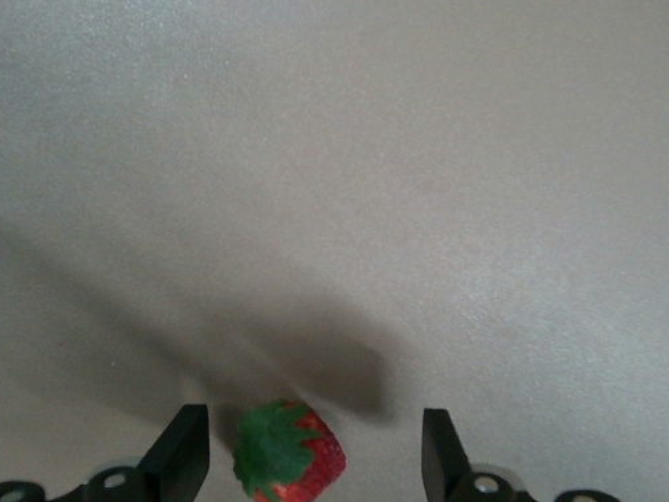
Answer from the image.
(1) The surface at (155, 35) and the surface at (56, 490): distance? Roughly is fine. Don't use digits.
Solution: fourteen centimetres
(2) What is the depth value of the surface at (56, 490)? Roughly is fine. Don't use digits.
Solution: sixteen centimetres
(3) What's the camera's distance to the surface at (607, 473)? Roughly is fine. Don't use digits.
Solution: seventeen centimetres
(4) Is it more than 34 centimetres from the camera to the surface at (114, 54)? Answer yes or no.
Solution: no
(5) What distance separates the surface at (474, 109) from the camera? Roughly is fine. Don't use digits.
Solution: sixteen centimetres
